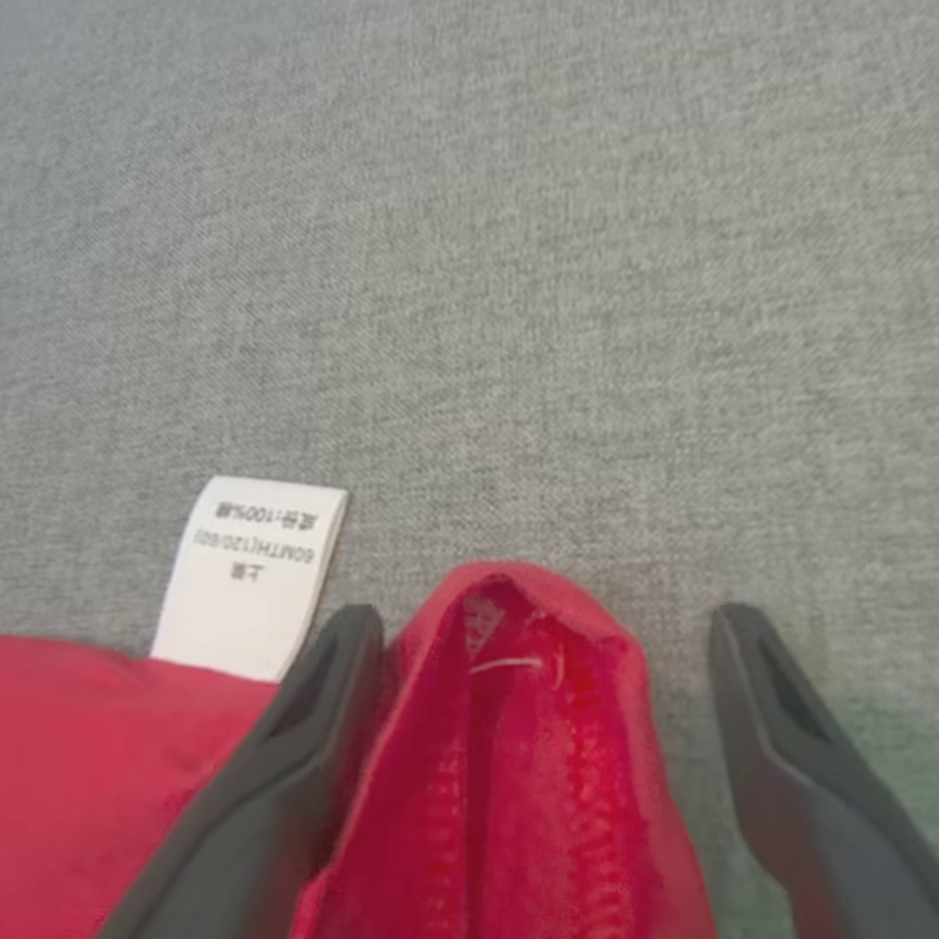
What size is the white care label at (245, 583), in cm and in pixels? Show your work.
Actual size ≈ 3.0 cm
Edges: (221, 672), (275, 480)
Size in the image = √((275 − 221)² + (672 − 480)²) = 199 px
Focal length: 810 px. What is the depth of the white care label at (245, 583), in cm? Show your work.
Distance = focal length × actual size ÷ size in the image = 810 × 3.0 ÷ 199 = 12.2 cm
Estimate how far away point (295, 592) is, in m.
0.119
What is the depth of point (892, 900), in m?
0.065
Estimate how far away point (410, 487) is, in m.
0.119
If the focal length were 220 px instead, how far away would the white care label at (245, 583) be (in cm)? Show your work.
Distance = focal length × actual size ÷ size in the image = 220 × 3.0 ÷ 199 = 3.3 cm
